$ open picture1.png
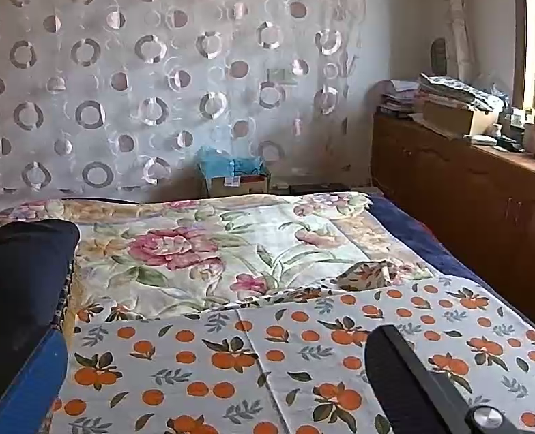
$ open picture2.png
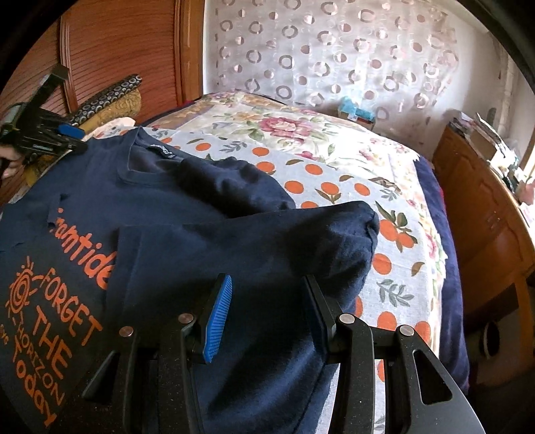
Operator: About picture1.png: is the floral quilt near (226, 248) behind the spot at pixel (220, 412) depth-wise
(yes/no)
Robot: yes
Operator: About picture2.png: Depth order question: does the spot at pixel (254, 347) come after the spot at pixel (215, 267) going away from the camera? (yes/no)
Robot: no
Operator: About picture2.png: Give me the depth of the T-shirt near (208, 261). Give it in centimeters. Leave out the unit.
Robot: 13.5
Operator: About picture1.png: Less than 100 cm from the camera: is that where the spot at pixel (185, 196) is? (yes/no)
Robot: no
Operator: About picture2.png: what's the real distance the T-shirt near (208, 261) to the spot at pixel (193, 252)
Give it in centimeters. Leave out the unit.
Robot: 1.3
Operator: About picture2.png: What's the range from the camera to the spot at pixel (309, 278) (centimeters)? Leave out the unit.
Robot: 10.5
